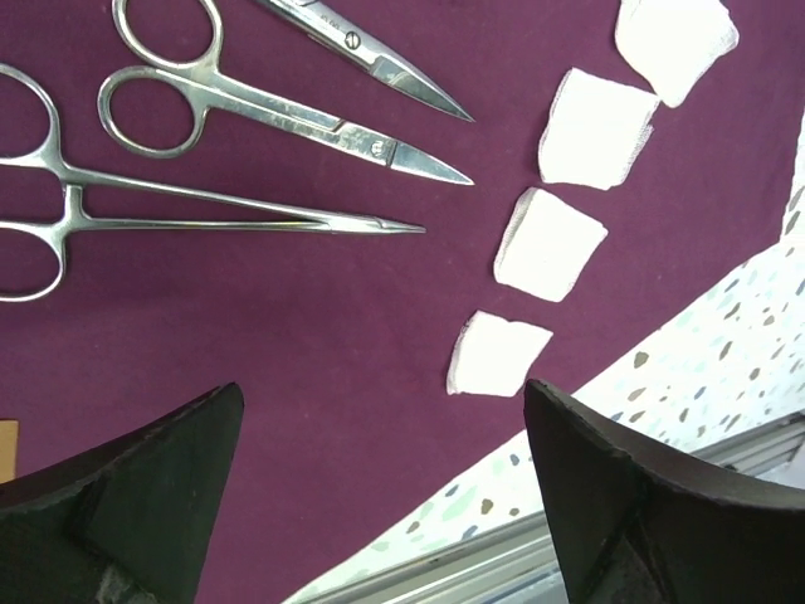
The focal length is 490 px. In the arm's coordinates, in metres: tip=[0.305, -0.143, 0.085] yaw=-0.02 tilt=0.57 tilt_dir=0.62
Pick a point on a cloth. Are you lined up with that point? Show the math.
Cloth: at (549, 242)
Spot straight below the gripper: (311, 291)
Gap right in the image ≈ 0.125 m
Gap up in the image ≈ 0.000 m
Image right, in the arm's axes = (cos(yaw), sin(yaw)) = (cos(-0.02), sin(-0.02)) = (1.000, -0.020)
Image up, in the arm's axes = (-sin(yaw), cos(yaw)) = (0.020, 1.000)
Move = gap right × image right + gap up × image up = 0.125 × (1.000, -0.020) + 0.000 × (0.020, 1.000) = (0.125, -0.003) m
Goal = tip + move = (0.305, -0.143) + (0.125, -0.003) = (0.430, -0.146) m
Distance to move = √(0.125² + (-0.003)²) = 0.125 m
Lined up (within 0.02 m)? 0.125 ≥ 0.02, so no
